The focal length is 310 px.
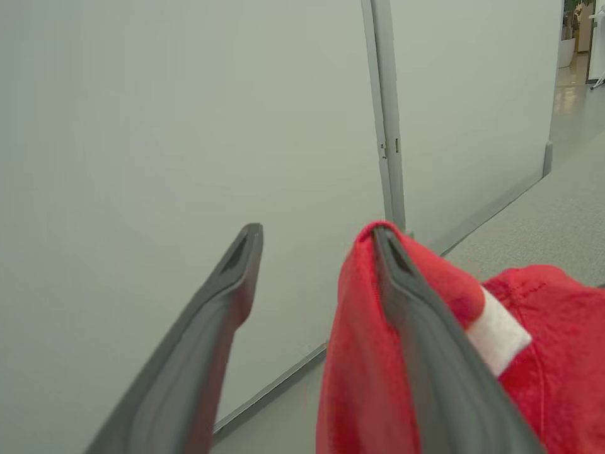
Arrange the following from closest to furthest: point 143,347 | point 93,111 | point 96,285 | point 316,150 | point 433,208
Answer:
point 93,111, point 96,285, point 143,347, point 316,150, point 433,208

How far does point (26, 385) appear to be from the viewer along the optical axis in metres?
0.431

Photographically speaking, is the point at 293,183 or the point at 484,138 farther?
the point at 484,138

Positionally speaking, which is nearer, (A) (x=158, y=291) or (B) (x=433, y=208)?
(A) (x=158, y=291)

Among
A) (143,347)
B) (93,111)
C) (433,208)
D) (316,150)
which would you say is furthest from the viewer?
(433,208)

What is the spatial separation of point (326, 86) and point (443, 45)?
39.0cm

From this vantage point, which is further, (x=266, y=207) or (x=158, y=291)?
(x=266, y=207)

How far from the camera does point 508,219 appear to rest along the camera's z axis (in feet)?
1.948

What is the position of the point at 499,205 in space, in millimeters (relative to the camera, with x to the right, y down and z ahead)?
(749, -81, 1135)

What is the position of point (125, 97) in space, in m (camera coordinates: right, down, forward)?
(-0.236, -0.174, 0.402)

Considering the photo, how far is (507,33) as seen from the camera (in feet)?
2.892

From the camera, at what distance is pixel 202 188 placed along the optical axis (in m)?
0.502

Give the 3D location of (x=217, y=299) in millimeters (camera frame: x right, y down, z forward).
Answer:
(-20, 18, 75)

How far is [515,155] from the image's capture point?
111.1cm

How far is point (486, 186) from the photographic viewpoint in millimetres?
1045

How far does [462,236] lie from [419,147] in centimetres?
43.0

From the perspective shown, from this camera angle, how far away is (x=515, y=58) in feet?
3.102

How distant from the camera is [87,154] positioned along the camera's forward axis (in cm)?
39.6

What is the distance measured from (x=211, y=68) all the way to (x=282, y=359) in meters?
0.611

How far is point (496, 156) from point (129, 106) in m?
1.111

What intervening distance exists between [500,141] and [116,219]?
115.3 cm

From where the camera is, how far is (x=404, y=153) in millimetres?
766

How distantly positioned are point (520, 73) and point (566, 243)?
2.656 feet
